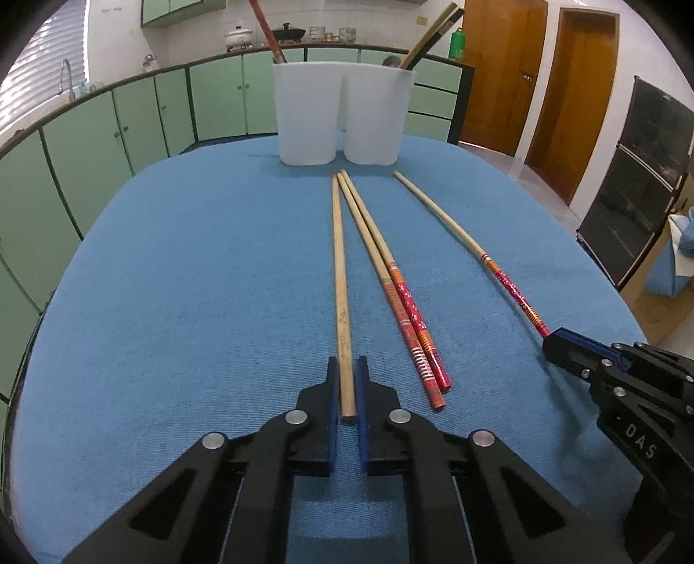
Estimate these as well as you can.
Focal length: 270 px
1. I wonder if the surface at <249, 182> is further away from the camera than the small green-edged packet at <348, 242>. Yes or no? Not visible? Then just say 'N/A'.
N/A
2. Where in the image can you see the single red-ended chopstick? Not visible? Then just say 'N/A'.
<460, 233>
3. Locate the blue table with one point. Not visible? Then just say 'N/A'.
<192, 281>
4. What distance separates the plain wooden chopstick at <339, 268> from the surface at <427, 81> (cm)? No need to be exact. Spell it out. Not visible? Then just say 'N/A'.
Two hundred one centimetres.
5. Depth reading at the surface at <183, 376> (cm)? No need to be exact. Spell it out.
Twelve centimetres.
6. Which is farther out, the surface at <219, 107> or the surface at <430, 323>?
The surface at <219, 107>.
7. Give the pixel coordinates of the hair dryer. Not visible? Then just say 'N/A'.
N/A
